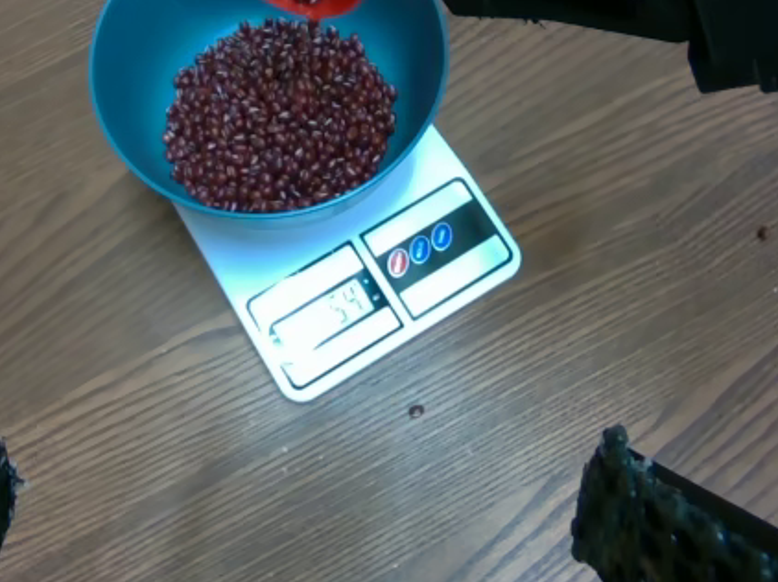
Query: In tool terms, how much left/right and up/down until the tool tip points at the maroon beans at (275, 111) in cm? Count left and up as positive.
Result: 1.5, 0.3
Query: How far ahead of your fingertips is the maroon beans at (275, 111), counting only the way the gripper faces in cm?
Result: 24.7
